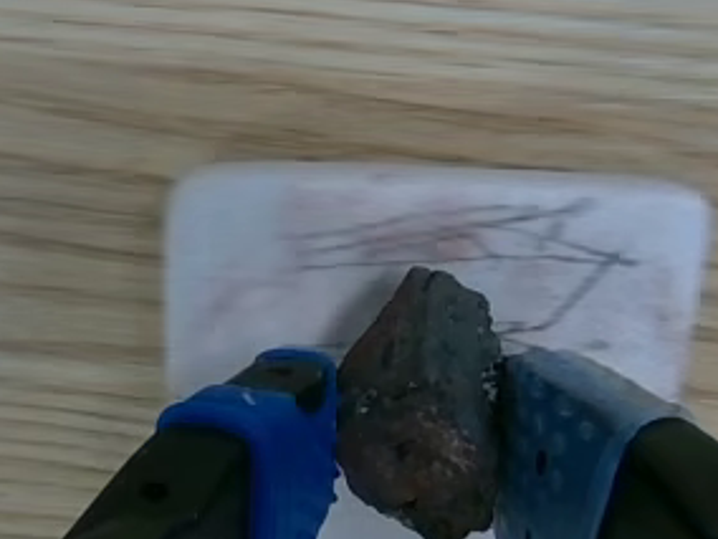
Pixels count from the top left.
**What's the camera depth reading for the white rectangular streak plate @ <309, 274>, in inches? Roughly is fine.**
It's about 5 inches away.

**How far from the camera would you say the rough brown mineral chunk @ <420, 385> is, in inches? Roughly is fine.**
About 5 inches from the camera.

**Find the depth of the surface at <716, 284>. Report lengths in inches. Roughly is fine.**
About 5 inches.

**how far the surface at <152, 18> from the rough brown mineral chunk @ <420, 385>
Report lengths in inches. Roughly is fine.**
About 2 inches apart.

